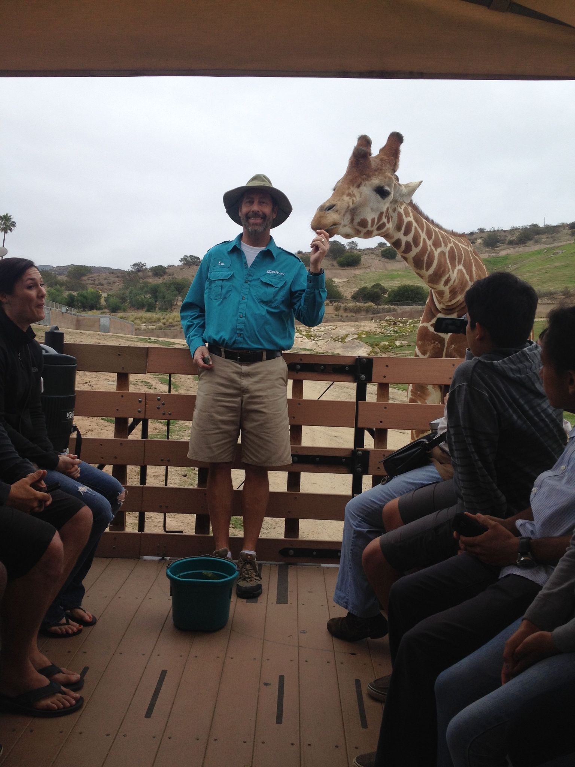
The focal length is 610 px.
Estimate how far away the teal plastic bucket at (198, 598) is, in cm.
250.6
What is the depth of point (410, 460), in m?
2.445
